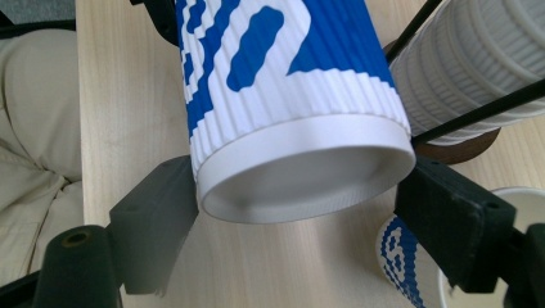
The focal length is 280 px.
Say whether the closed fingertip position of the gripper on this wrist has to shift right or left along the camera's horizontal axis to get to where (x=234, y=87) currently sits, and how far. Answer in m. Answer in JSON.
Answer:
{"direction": "left", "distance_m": 0.017}

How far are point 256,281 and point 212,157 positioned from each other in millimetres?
157

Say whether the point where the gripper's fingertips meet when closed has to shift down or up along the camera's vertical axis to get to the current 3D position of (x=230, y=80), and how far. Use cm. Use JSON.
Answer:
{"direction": "up", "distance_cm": 2.3}

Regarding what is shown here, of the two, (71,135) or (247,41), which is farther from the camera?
(71,135)

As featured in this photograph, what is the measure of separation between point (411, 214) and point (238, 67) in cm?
7.0

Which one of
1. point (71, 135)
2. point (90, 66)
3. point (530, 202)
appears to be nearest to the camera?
point (530, 202)

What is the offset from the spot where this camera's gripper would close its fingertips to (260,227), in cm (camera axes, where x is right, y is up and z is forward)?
(-1.7, -4.7, 8.8)

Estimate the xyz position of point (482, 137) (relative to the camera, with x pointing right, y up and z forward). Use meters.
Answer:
(0.152, 0.011, 0.200)

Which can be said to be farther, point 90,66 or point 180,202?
point 90,66

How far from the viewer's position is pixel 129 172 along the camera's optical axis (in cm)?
20.5

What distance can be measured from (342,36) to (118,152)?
19.8 cm

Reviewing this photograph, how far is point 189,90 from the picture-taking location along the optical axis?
73 millimetres

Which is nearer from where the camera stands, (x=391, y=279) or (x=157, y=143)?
(x=391, y=279)

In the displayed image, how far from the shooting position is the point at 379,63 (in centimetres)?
6.5

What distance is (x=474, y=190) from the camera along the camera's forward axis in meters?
0.071

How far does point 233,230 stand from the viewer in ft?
0.655

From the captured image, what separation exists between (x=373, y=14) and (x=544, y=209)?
0.184 meters

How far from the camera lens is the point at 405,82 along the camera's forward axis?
0.177m

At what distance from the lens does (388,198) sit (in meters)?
0.207

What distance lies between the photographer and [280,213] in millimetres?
94

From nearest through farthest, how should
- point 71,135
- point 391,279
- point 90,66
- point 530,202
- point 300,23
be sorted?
point 300,23 → point 530,202 → point 391,279 → point 90,66 → point 71,135

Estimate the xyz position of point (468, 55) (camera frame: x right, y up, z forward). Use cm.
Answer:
(9.0, 4.5, 12.7)

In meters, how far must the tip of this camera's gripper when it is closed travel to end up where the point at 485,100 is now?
0.103

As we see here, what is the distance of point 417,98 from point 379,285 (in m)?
0.130

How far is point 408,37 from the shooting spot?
17.8 centimetres

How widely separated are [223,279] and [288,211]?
12.6 cm

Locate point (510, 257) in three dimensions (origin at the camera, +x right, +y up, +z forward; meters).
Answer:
(0.056, -0.024, 0.065)
